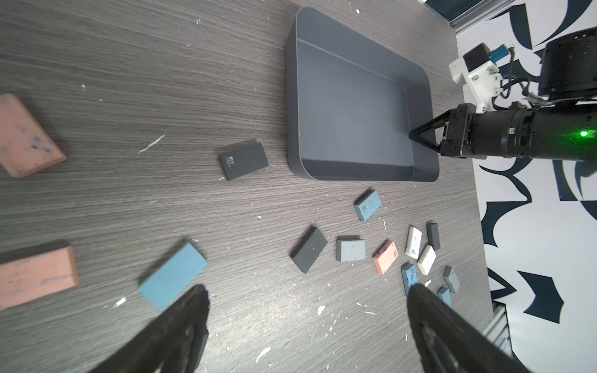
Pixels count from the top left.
1. If a box is put right beside the blue eraser @ [173, 279] on its right-hand side in the picture, is it horizontally closer to the salmon eraser @ [384, 256] than the blue eraser @ [173, 279] is?
Yes
2. If a laser dot intended for the salmon eraser @ [384, 256] fell on the black eraser @ [243, 160], would the dot be off to the right or left of where it should be?
Left
3. Judged from the camera's view, is the sentence 'the blue eraser @ [173, 279] is not on the gripper's right' true or false?
True
4. If a grayscale depth render shows close things white and distant things black, which would be blacker, the salmon eraser @ [384, 256] or the blue eraser @ [173, 279]?
The salmon eraser
